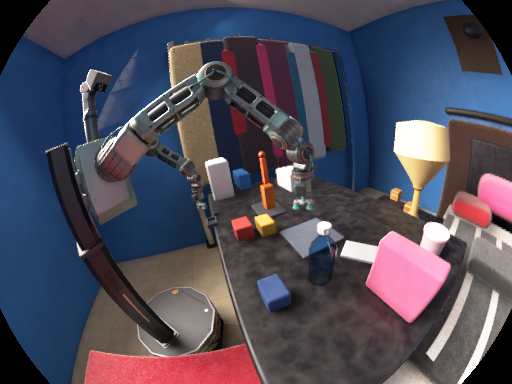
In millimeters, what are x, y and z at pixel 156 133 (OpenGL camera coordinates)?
(-266, 156, -381)

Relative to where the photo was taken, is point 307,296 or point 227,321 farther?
point 227,321

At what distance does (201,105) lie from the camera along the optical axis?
1.32m

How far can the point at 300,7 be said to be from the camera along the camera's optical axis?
3.915 ft

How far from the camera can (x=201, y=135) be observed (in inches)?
55.29

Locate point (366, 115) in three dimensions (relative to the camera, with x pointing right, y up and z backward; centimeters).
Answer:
(181.8, 125.8, -217.8)

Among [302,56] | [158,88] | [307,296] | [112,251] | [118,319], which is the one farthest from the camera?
[112,251]

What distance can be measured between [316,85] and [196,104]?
5.722 feet

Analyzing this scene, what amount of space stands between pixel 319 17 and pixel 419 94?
1.75 m

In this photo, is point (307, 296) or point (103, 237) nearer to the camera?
point (307, 296)

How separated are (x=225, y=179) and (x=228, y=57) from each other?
3.981 ft

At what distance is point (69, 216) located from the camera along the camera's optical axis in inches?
11.85

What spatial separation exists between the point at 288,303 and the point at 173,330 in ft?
2.60

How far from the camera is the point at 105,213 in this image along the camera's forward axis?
1.292 ft

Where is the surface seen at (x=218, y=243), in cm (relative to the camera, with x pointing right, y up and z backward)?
(-15.2, -20.9, -65.4)

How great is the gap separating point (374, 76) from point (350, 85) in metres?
0.47

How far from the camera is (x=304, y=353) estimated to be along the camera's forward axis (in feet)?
0.72

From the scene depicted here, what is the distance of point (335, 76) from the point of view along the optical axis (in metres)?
1.62

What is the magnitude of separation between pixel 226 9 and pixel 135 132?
2.17m

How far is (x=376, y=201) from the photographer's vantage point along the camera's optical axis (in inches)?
28.48

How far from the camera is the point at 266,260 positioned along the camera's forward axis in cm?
52.2

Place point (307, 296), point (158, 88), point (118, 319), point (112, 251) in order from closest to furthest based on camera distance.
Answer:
1. point (307, 296)
2. point (118, 319)
3. point (158, 88)
4. point (112, 251)

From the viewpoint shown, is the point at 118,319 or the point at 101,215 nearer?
the point at 101,215
